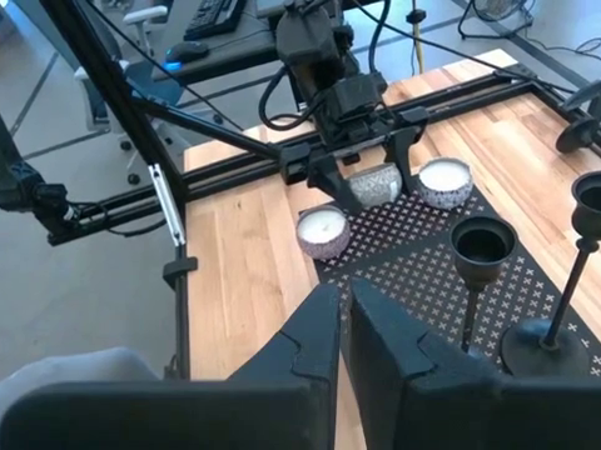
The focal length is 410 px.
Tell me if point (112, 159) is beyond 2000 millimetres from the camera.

yep

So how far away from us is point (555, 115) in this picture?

roughly 73.8 centimetres

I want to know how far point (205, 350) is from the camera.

roughly 58.5 centimetres

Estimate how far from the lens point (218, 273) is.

roughly 67.6 centimetres

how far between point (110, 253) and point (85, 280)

roughly 17.1 centimetres

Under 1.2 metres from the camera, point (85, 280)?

nope

